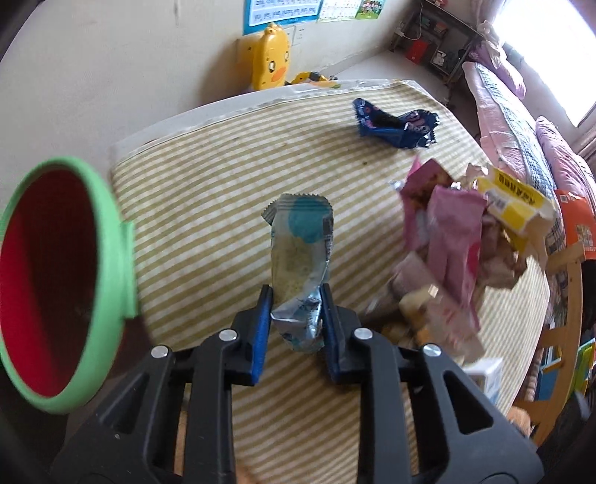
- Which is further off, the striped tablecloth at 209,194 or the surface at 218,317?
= striped tablecloth at 209,194
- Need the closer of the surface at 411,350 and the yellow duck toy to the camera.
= surface at 411,350
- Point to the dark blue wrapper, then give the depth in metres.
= 395,125, 0.22 meters
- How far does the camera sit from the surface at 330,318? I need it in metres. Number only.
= 0.09
